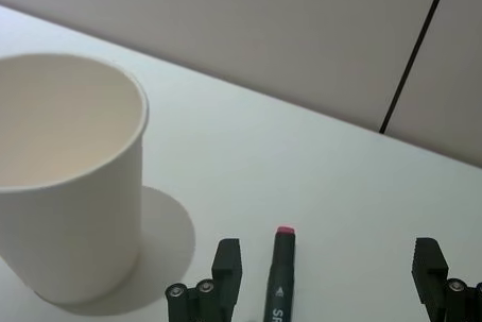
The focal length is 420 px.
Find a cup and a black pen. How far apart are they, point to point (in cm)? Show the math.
Cup: pixel (52, 123), depth ≈ 21.0 cm
Black pen: pixel (281, 274), depth ≈ 24.8 cm
Difference across the image ≈ 14.4 cm
Depth difference = 24.8 - 21.0 = 3.8 cm
Straight-line distance = √(difference across the image² + depth difference²) = √(14.4² + 3.8²) = 14.9 cm
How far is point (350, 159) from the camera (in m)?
0.35
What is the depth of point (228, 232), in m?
0.28
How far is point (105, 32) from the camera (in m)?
0.41
